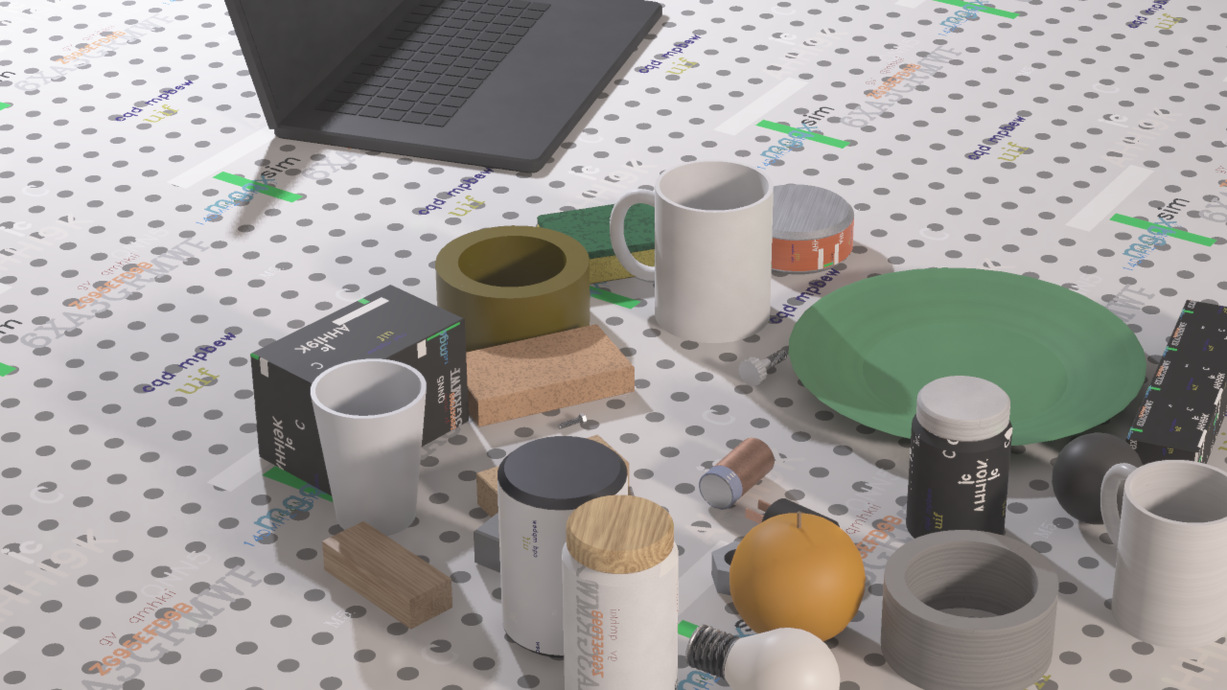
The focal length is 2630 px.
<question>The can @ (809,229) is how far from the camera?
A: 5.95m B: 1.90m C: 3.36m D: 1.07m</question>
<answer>B: 1.90m</answer>
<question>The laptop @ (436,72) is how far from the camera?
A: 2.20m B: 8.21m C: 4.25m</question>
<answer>A: 2.20m</answer>
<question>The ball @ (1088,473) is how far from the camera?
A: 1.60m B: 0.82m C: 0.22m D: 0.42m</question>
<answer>A: 1.60m</answer>
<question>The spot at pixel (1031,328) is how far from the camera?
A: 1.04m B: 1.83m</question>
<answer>B: 1.83m</answer>
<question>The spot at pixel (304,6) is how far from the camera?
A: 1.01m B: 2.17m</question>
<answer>B: 2.17m</answer>
